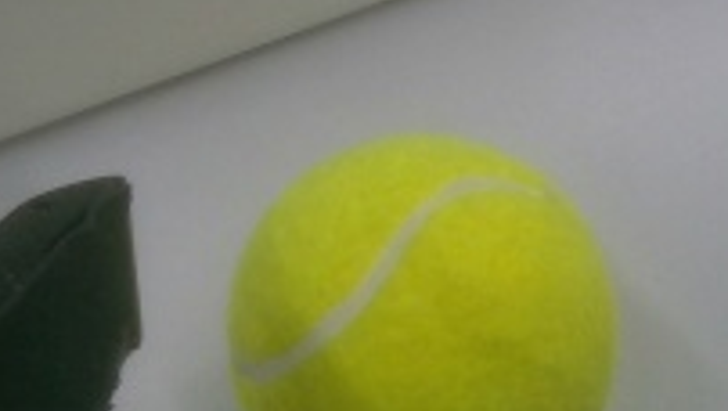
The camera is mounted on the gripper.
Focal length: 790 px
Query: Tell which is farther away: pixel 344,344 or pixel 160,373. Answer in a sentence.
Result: Pixel 160,373 is deeper.
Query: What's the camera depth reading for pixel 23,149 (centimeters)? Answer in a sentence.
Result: I'd estimate 22.0 cm.
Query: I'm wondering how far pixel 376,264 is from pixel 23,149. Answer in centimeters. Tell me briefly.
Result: roughly 14.8 cm
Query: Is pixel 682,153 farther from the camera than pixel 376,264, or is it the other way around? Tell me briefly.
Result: Farther: pixel 682,153
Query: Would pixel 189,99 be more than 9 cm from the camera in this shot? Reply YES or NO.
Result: YES
